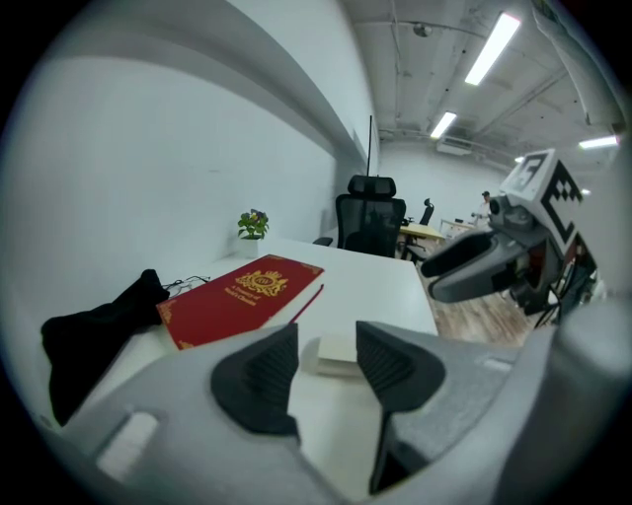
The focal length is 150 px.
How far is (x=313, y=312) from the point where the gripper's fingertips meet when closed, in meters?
0.16

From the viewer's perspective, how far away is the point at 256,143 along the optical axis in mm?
449

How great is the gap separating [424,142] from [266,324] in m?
4.96

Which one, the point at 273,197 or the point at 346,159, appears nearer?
the point at 273,197

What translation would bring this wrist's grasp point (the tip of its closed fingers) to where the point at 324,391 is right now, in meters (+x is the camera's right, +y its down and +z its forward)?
(-0.004, 0.101, 0.020)

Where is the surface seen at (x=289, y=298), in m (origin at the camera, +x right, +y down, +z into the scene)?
(-0.046, 0.070, 0.217)

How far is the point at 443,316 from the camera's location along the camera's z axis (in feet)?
3.67

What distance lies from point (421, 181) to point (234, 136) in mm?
4317

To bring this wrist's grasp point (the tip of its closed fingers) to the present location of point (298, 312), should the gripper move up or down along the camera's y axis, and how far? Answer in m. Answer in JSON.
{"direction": "down", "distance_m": 0.052}

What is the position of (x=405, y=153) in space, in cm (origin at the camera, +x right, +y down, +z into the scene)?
(222.8, -260.0, 318.8)

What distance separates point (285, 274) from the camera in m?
0.29

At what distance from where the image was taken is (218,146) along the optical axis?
0.33 m

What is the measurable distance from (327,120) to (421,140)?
4057 millimetres

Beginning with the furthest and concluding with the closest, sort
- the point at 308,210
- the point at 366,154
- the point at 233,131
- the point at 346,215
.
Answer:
1. the point at 366,154
2. the point at 346,215
3. the point at 308,210
4. the point at 233,131

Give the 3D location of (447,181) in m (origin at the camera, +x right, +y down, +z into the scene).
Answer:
(3.327, -1.838, 2.984)

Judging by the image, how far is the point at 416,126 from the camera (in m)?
2.45

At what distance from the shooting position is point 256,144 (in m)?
0.45

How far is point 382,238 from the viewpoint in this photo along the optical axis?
3.304 feet

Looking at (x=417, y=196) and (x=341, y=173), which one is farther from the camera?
(x=417, y=196)

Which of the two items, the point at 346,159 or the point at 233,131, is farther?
the point at 346,159

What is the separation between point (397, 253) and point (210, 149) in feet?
9.21

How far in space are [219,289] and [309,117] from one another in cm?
95.4

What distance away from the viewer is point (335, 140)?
1033mm

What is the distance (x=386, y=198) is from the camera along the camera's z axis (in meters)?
0.96

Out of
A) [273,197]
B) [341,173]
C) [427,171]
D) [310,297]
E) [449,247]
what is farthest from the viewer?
[427,171]

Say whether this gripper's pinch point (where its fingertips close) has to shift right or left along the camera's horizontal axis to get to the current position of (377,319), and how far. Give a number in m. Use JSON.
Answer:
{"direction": "right", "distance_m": 0.093}

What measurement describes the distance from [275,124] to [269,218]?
0.40 m
